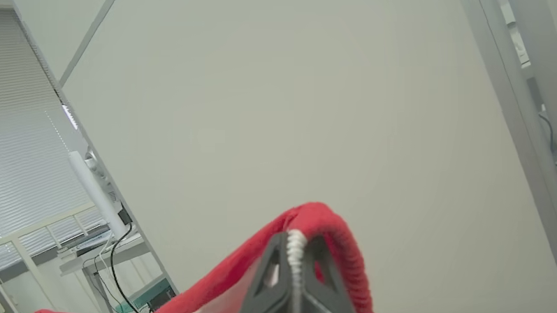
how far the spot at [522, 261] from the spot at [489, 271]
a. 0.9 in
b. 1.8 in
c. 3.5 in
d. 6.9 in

b

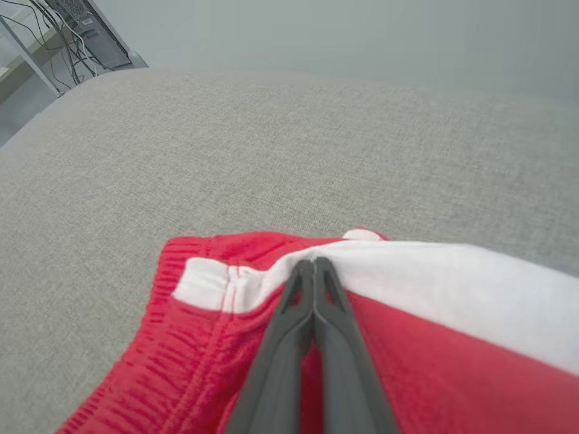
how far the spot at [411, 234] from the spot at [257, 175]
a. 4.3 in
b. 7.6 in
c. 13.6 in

a

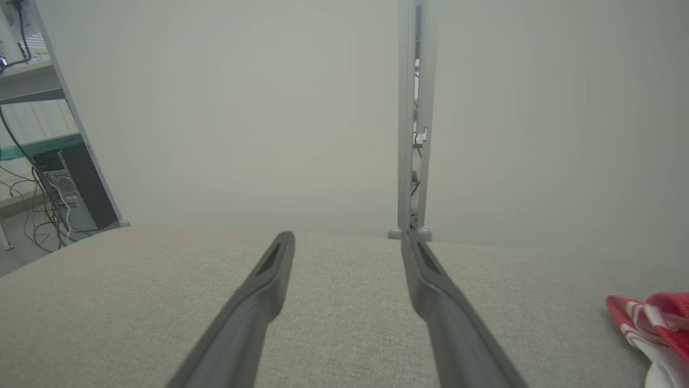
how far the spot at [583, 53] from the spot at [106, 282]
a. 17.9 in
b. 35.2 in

b

